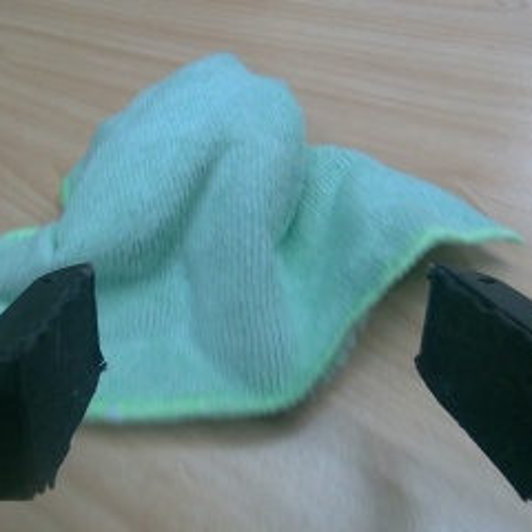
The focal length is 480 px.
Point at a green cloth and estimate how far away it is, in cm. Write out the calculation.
Position in the image: (247, 231)
Edges: (87, 416), (340, 149)
Span in pixels = sqrt((340 - 87)**2 + (416 - 149)**2) = 368 px
Actual span ~ 12.5 cm
Depth = focal length * actual span / span in pixels = 480 * 12.5 / 368 = 16.3 cm
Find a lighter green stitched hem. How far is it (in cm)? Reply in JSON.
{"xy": [189, 406], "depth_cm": 13.9}
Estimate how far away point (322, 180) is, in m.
0.171
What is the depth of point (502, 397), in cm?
7.7
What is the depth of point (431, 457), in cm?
13.1
